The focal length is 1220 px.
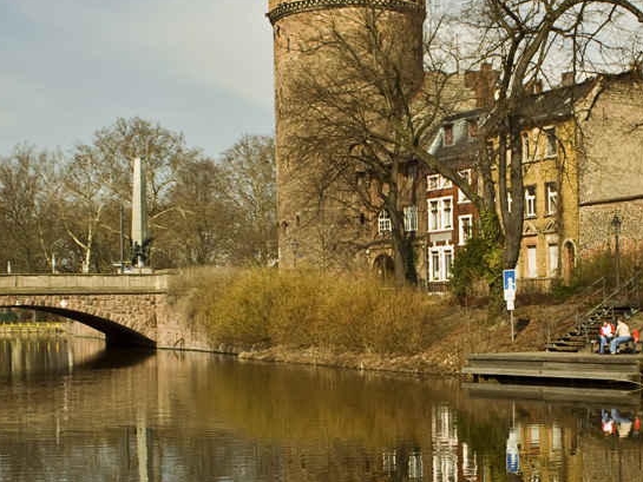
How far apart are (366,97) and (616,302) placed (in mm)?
15107

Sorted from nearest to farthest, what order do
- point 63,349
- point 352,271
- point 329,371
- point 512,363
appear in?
point 512,363 → point 329,371 → point 352,271 → point 63,349

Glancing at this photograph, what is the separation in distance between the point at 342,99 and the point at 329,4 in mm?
16429

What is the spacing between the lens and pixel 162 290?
211 feet

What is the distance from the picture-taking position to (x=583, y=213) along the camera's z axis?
146ft

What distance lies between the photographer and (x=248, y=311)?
162ft

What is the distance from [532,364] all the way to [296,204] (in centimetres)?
3366

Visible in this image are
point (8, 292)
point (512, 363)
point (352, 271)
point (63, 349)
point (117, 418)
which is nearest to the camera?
point (117, 418)

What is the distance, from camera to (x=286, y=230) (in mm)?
62052

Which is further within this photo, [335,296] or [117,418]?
[335,296]

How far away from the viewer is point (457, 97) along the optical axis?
45662 millimetres

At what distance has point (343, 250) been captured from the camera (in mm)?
60537

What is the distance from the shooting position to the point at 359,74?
1704 inches

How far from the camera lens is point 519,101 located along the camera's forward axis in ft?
102

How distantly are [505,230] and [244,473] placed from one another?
20.3m

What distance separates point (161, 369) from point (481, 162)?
49.4 feet

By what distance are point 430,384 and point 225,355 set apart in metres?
23.3

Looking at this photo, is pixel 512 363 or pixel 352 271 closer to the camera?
pixel 512 363

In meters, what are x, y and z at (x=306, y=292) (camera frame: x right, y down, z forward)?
(-0.56, 1.94, 45.61)

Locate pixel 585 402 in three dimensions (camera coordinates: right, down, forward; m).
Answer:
(5.31, 3.24, 23.99)

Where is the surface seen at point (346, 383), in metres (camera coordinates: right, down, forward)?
(0.65, 3.80, 32.33)

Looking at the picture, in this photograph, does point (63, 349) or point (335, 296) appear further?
point (63, 349)

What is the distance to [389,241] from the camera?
6308 cm
